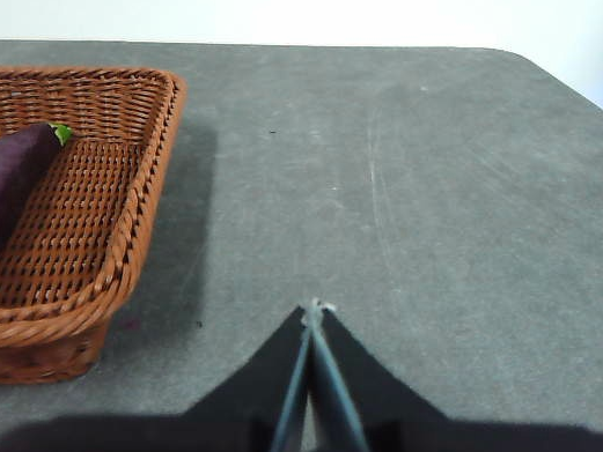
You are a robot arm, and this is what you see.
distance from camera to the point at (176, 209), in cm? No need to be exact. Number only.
37
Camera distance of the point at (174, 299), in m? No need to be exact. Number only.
0.30
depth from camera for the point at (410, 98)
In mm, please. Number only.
581
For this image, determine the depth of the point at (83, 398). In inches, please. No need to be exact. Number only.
10
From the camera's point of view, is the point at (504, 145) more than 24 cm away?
yes
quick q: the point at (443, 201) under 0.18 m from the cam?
no
